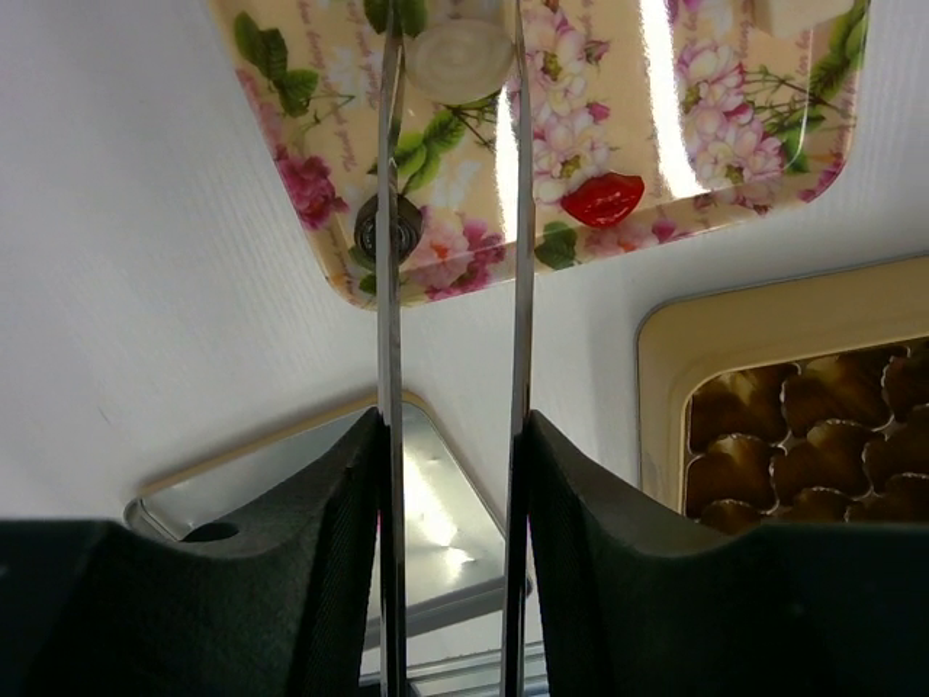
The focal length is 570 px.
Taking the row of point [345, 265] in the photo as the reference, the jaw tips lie below it.
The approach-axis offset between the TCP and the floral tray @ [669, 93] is 13 centimetres.
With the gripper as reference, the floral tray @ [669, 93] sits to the right.
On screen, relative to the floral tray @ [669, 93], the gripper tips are lower.
